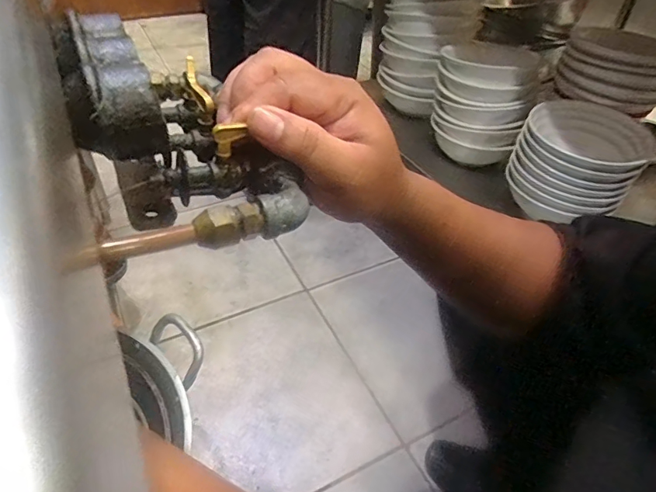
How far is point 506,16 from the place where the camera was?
128.4 centimetres

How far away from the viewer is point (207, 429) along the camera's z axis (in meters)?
0.816

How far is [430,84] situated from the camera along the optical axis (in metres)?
1.156

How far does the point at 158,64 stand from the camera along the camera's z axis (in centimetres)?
196.2

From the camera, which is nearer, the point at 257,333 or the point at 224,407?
the point at 224,407

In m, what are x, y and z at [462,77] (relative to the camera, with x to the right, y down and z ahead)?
(0.287, -0.361, 0.975)

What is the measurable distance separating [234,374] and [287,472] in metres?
0.217

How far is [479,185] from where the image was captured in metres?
1.091

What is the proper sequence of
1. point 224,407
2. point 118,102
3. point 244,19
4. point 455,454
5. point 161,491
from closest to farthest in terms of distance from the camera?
point 118,102 < point 161,491 < point 455,454 < point 224,407 < point 244,19

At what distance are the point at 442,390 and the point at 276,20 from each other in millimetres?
838

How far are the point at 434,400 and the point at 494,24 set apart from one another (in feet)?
3.401

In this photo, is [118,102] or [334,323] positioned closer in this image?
[118,102]

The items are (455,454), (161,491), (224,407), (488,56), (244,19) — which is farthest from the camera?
(488,56)

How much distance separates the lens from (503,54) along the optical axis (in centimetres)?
110.7

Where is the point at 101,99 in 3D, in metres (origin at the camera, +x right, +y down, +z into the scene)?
(-0.089, -0.057, 0.181)

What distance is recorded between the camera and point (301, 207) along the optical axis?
22.1cm

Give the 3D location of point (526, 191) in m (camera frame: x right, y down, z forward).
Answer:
(0.389, -0.107, 0.892)

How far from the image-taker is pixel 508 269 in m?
0.338

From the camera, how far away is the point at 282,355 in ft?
3.102

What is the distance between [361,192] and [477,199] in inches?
36.28

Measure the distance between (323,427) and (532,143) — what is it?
650 millimetres

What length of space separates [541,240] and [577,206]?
0.560 metres

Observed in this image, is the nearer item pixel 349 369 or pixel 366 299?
pixel 349 369
